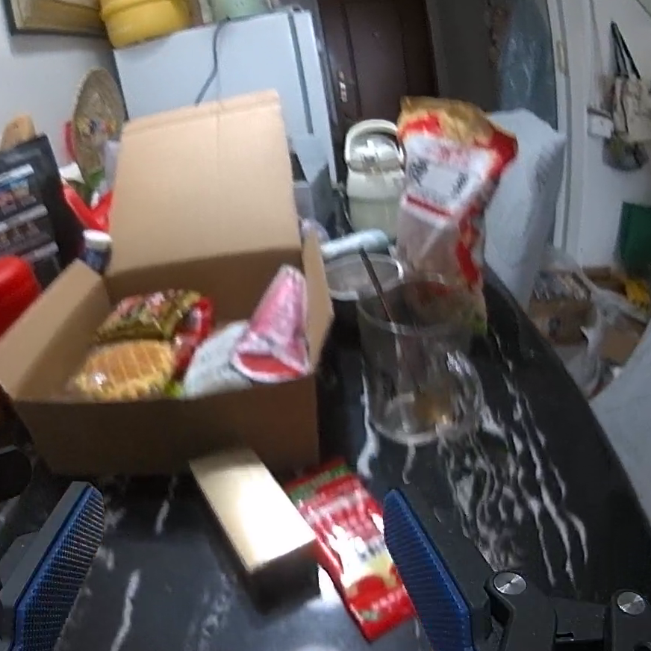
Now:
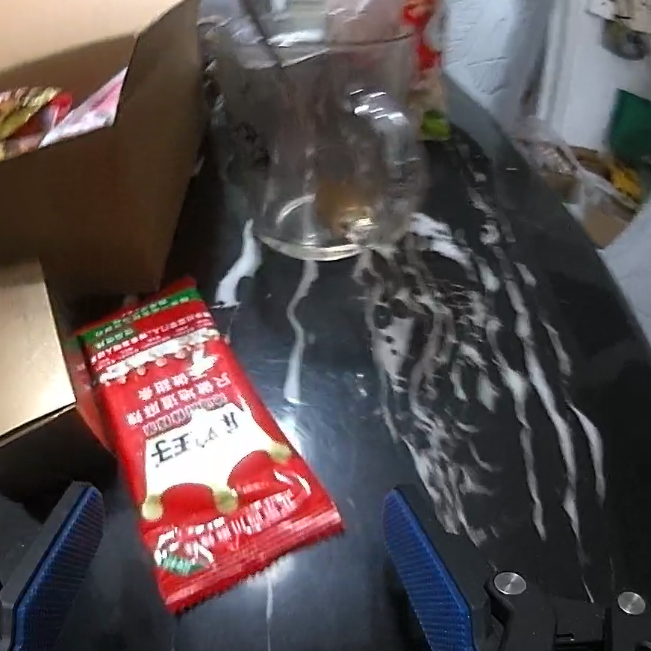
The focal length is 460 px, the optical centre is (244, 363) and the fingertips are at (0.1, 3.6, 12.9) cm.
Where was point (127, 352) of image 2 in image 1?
[316, 506]
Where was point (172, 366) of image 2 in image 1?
[347, 514]
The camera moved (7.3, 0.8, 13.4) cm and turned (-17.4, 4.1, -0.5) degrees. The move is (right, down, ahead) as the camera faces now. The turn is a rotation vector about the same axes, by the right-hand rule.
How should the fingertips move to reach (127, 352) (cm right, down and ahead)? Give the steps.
In image 1: (316, 506)
Lens distortion: small
Corrected for the turn = (316, 506) rotated by (17.4, -4.1, 0.5) degrees = (279, 362)
Disparity in x = 279 − 127 = 152 px
Pixels from centre = 279 − 244 = 35 px
Depth = (focal length × move right − pixels from centre × move ahead) / disparity = (460 × 7.3 − 35 × 13.4) / 152 = (3358 − 469) / 152 = 2889 / 152 = 19.0 cm
Right of the camera = (x − centre x) × depth / focal length = (127 − 244) × 19.0 / 460 = -4.8 cm
Down from the camera = (y − centre y) × depth / focal length = (352 − 363) × 19.0 / 460 = -0.5 cm
Offset = (right, down, depth) − fingertips = (-4.8, -0.5, 19.0) − (0.1, 3.6, 12.9) = (-4.9, -4.1, 6.1) cm
Is that point where the fingertips would close? no
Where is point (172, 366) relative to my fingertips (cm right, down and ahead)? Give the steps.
In image 1: (347, 514)
Lens distortion: small
Corrected for the turn = (347, 514) rotated by (17.4, -4.1, 0.5) degrees = (308, 369)
Disparity in x = 308 − 172 = 136 px
Pixels from centre = 308 − 244 = 64 px
Depth = (focal length × move right − pixels from centre × move ahead) / disparity = (460 × 7.3 − 64 × 13.4) / 136 = (3358 − 857.6) / 136 = 2500.4 / 136 = 18.4 cm
Right of the camera = (x − centre x) × depth / focal length = (172 − 244) × 18.4 / 460 = -2.9 cm
Down from the camera = (y − centre y) × depth / focal length = (366 − 363) × 18.4 / 460 = 0.1 cm
Offset = (right, down, depth) − fingertips = (-2.9, 0.1, 18.4) − (0.1, 3.6, 12.9) = (-3.0, -3.5, 5.5) cm
Is that point where the fingertips would close? no
